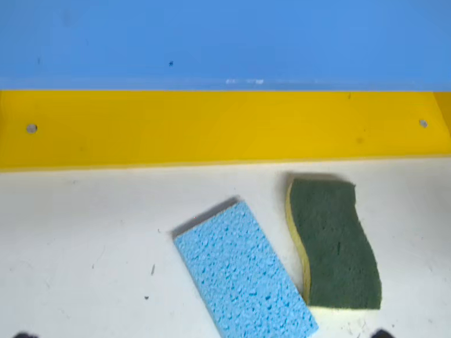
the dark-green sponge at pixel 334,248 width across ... 66 mm.
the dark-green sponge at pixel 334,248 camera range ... 356 mm.
